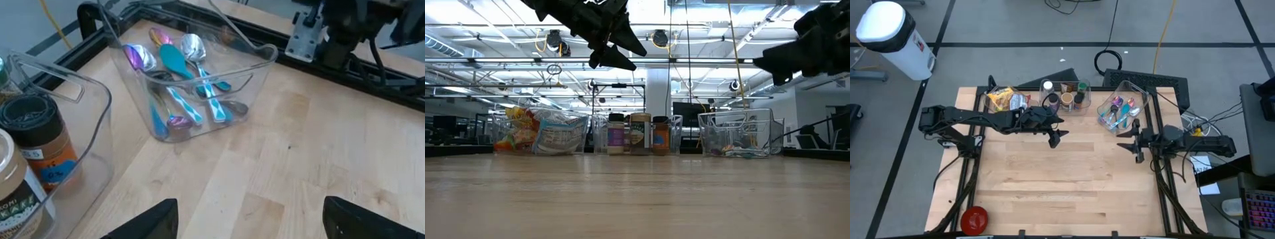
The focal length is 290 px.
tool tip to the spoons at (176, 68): 382 millimetres
